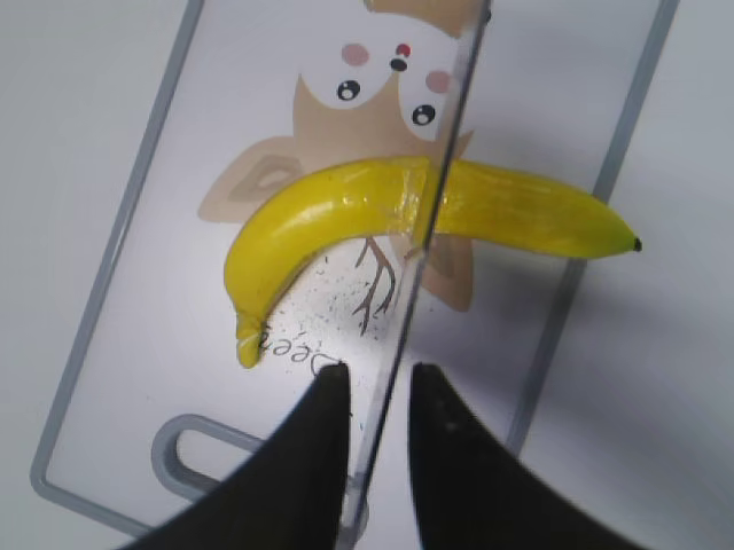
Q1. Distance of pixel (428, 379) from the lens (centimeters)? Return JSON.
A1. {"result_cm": 10.8}

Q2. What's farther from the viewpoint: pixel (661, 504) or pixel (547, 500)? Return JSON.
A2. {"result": "pixel (661, 504)"}

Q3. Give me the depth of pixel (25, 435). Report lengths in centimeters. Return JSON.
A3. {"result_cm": 29.5}

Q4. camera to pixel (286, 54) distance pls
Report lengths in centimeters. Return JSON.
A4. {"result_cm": 27.2}

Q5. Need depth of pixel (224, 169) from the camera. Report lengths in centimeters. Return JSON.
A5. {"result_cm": 27.8}

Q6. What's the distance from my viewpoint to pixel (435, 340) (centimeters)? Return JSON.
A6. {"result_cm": 27.1}

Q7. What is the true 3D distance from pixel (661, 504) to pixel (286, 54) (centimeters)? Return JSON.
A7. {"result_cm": 27.9}

